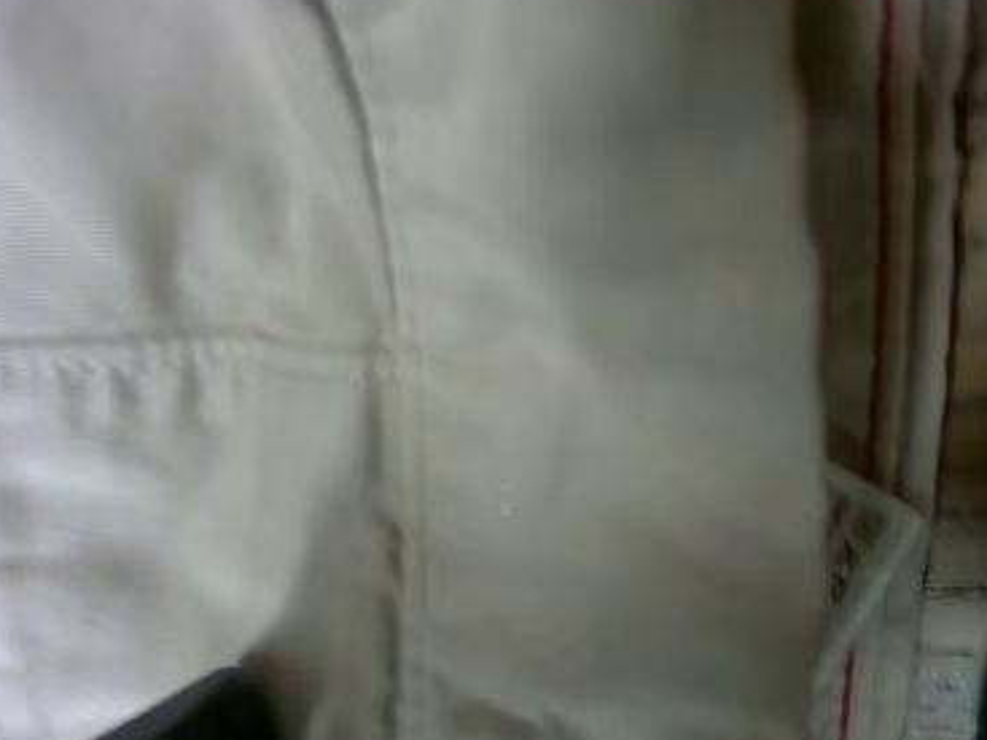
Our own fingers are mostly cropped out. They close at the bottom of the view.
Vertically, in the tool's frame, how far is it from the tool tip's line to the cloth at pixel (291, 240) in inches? Offset is 1.9 in up.
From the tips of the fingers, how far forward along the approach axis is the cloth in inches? About 0.6 in.
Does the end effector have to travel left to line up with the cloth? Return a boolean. True
